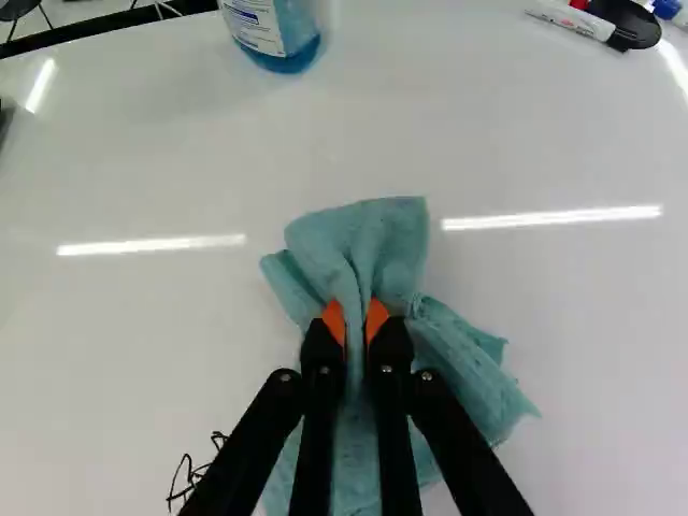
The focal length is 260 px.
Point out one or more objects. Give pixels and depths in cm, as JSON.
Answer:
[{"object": "towel", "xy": [372, 243], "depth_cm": 16.2}, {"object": "marker", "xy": [570, 19], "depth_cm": 26.8}]

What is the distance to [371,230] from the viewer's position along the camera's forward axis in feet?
0.542

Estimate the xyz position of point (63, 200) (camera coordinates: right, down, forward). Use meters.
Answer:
(-0.301, -0.069, 0.257)

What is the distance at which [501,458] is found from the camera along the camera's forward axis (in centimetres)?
17.7

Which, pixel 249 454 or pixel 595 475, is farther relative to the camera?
pixel 595 475

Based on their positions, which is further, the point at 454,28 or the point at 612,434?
the point at 454,28

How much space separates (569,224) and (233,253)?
29.6cm

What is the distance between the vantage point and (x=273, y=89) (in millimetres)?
278

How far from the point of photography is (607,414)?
0.589ft

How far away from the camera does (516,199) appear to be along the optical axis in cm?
22.8

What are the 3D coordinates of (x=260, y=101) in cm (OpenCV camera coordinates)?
(-10.0, -17.8, 27.5)

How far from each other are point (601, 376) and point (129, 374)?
1.218 ft

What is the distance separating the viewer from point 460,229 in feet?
0.735

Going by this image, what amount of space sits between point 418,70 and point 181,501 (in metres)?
0.441

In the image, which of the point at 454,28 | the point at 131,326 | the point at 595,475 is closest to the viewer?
the point at 595,475

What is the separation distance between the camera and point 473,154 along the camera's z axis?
0.796 ft

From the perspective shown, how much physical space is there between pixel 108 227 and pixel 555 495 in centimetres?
43.2

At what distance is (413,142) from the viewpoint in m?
0.250
